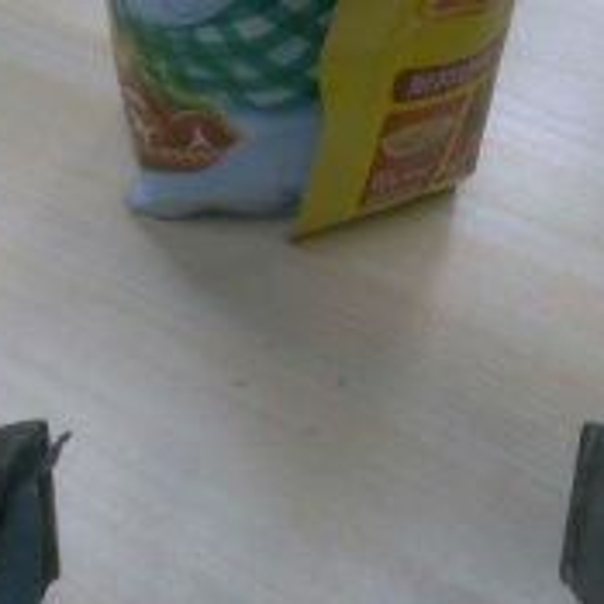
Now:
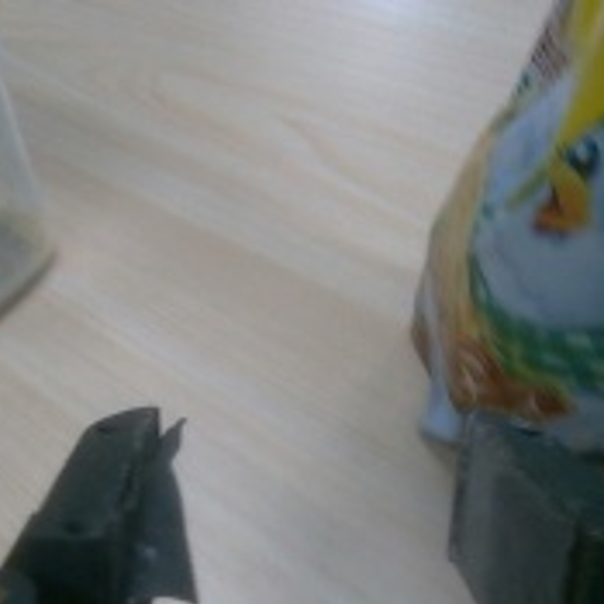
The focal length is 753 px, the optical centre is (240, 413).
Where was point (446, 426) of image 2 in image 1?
[143, 190]
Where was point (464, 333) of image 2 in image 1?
[121, 65]
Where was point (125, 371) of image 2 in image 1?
out of view
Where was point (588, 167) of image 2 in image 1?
out of view
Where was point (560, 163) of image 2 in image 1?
out of view
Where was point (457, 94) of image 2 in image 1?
out of view
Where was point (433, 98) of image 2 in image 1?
out of view
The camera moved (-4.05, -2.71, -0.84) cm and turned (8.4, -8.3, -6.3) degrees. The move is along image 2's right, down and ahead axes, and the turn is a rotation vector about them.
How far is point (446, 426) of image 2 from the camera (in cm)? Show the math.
Match in image 1: (143, 190)
Lens distortion: small
Without the rotation = (143, 190) rotated by (-8.4, 8.3, 6.3) degrees = (272, 304)
Shift in x = 272 - 446 = -174 px
Pixels from centre = 272 - 240 = 32 px
Depth = (focal length * move right - pixels from centre * move ahead) / shift = (753 * (-4.05) - 32 * (-0.84)) / (-174) = (-3049.65 - (-26.88)) / (-174) = -3022.77 / (-174) = 17.4 cm
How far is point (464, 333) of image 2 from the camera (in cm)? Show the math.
Match in image 1: (121, 65)
Lens distortion: small
Without the rotation = (121, 65) rotated by (-8.4, 8.3, 6.3) degrees = (265, 189)
Shift in x = 265 - 464 = -199 px
Pixels from centre = 265 - 240 = 25 px
Depth = (focal length * move right - pixels from centre * move ahead) / shift = (753 * (-4.05) - 25 * (-0.84)) / (-199) = (-3049.65 - (-21)) / (-199) = -3028.65 / (-199) = 15.2 cm
